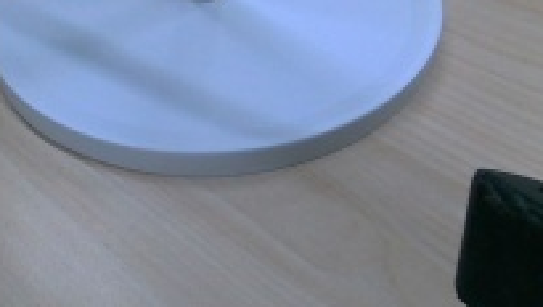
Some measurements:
depth of pixel (433, 46)
Measure in cm. approx. 24.9cm
Please report the distance between the lens and pixel (401, 287). Measure in cm. approx. 18.7cm
Say the depth of pixel (523, 247). Measure in cm. approx. 8.8cm
